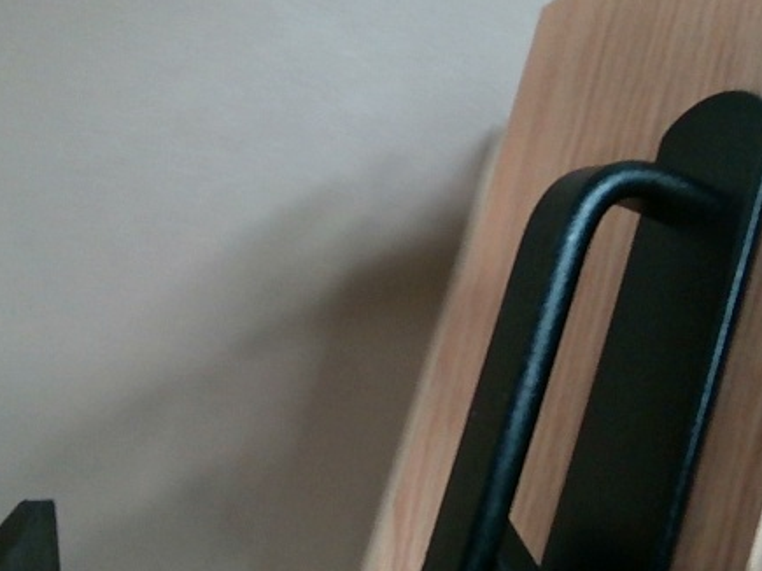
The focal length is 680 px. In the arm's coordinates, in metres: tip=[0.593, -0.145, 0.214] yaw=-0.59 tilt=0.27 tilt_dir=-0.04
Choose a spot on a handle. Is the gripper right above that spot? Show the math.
Handle: pixel (517, 389)
Going straight down, the gripper lands at: (191, 348)
Offset right in the image ≈ 0.040 m
Offset up in the image ≈ 0.029 m (measured in the arm's xy plane; from this camera angle, the point appears below the landing spot)
Image right, in the arm's axes = (cos(yaw), sin(yaw)) = (cos(-0.59), sin(-0.59)) = (0.831, -0.556)
Image up, in the arm's axes = (-sin(yaw), cos(yaw)) = (0.556, 0.831)
Move = offset right × image right + offset up × image up = 0.040 × (0.831, -0.556) + 0.029 × (0.556, 0.831) = (0.049, 0.002) m
Goal = tip + move = (0.593, -0.145) + (0.049, 0.002) = (0.642, -0.143) m
Length of the move = √(0.049² + 0.002²) = 0.049 m
Lined up (within 0.02 m)? 0.049 ≥ 0.02, so no
